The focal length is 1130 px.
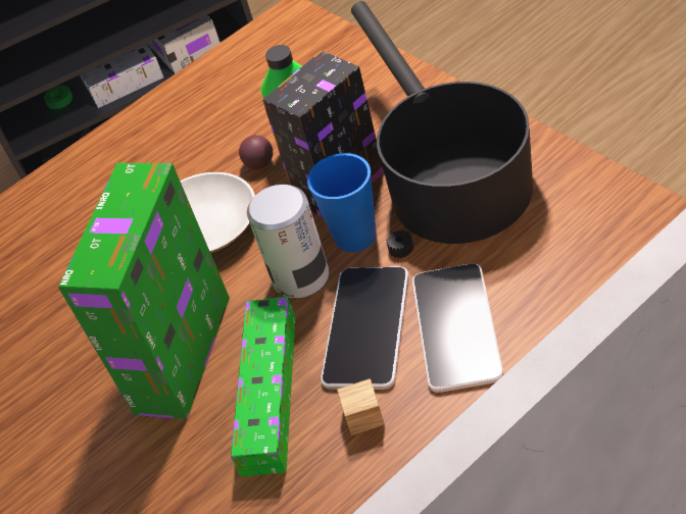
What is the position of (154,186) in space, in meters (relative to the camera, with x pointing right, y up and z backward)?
(-0.185, 0.070, -1.108)

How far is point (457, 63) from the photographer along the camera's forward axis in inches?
102.52

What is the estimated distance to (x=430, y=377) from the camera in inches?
45.15

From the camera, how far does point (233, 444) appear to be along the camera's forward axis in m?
1.10

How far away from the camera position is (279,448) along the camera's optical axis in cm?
109.6

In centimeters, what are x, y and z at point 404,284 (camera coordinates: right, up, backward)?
(6.8, -3.0, -123.6)

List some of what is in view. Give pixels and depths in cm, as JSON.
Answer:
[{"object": "box", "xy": [322, 118], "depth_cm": 124.0}, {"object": "phone", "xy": [365, 327], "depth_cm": 120.6}, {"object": "cube", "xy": [360, 407], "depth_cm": 110.7}]

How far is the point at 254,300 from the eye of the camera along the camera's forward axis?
1222 mm

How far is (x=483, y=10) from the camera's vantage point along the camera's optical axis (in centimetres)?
271.6

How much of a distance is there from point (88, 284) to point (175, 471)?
0.750ft

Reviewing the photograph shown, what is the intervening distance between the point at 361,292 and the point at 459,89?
27.0 cm

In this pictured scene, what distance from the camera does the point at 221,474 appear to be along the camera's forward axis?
1128 millimetres

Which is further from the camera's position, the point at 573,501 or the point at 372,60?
the point at 372,60

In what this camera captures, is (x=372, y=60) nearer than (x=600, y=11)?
Yes

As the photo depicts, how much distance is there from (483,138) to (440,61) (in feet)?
4.27

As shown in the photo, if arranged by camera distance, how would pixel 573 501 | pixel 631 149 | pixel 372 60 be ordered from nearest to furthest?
pixel 573 501, pixel 372 60, pixel 631 149

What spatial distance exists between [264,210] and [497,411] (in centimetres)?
74.2

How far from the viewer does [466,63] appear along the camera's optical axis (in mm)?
2598
